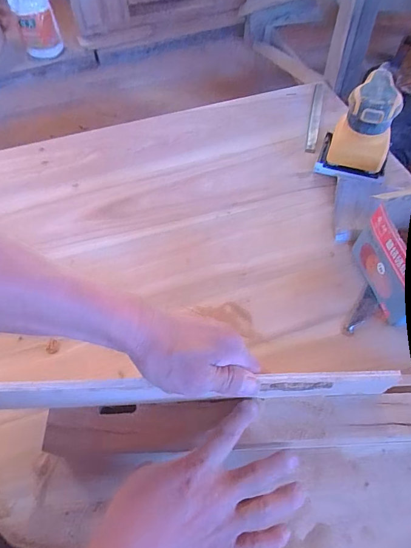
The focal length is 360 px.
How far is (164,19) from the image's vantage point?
1945 millimetres

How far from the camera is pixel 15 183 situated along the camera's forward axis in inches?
25.13

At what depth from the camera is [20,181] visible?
2.107 feet

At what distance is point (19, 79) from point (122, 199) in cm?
174.9

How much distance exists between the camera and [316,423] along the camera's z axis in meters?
0.353

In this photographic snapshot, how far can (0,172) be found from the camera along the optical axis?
25.64 inches

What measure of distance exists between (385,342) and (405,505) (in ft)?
0.572

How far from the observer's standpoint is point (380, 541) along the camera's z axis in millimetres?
347

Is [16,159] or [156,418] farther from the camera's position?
[16,159]

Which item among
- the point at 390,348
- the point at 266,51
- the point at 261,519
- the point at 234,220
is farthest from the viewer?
the point at 266,51

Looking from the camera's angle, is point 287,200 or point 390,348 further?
point 287,200

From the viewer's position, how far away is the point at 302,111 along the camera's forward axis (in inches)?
28.63

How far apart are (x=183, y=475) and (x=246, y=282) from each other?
11.18 inches

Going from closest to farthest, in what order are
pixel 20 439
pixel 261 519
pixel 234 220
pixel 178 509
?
pixel 178 509 < pixel 261 519 < pixel 20 439 < pixel 234 220

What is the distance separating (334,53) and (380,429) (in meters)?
1.217

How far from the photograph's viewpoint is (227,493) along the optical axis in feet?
0.967

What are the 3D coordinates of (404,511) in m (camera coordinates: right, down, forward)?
(0.198, 0.237, 0.361)

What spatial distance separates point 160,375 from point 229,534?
0.137 meters

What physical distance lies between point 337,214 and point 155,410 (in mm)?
402

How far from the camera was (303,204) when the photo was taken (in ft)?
1.943

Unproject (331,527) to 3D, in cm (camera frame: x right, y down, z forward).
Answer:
(12.3, 24.8, 35.4)

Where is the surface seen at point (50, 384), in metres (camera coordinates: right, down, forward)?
(-0.137, 0.097, 0.317)

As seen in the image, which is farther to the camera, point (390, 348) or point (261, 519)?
point (390, 348)
